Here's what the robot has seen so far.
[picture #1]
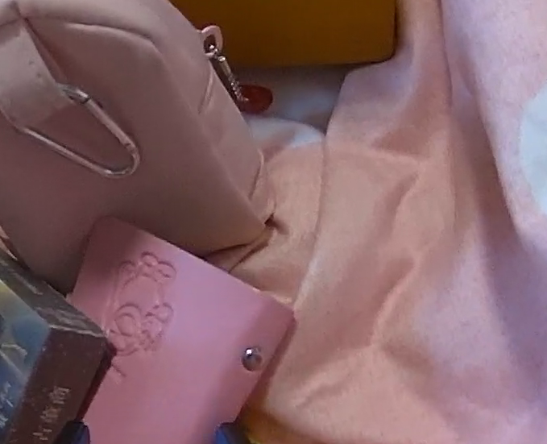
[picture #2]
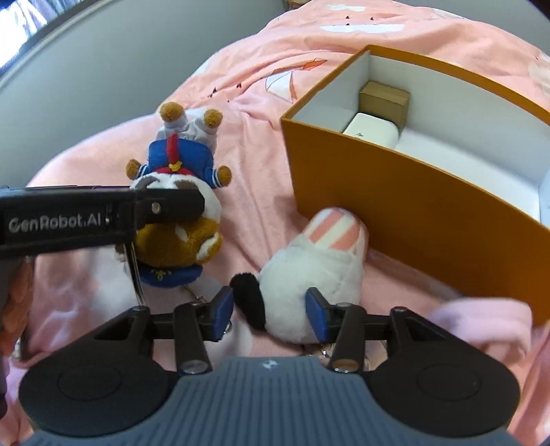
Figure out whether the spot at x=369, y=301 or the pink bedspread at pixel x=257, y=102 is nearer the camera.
The spot at x=369, y=301
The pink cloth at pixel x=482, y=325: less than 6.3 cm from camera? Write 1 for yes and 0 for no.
0
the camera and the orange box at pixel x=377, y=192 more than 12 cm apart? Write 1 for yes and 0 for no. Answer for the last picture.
1
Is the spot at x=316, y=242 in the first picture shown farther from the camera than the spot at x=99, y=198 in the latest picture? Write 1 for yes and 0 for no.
1
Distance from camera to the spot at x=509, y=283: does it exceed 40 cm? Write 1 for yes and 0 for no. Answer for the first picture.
0
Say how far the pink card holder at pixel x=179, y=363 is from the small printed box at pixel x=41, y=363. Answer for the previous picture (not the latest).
4.0 cm
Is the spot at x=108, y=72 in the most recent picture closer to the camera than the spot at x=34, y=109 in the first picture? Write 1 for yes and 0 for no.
0
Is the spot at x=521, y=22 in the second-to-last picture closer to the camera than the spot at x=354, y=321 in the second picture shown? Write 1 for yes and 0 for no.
0
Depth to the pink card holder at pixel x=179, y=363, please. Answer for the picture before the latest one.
16.8 cm
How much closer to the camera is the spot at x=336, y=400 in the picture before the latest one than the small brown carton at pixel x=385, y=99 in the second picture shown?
7.5 cm
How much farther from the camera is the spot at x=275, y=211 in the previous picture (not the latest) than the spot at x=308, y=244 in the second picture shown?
3.6 cm
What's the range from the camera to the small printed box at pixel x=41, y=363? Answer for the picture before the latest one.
15.7 cm
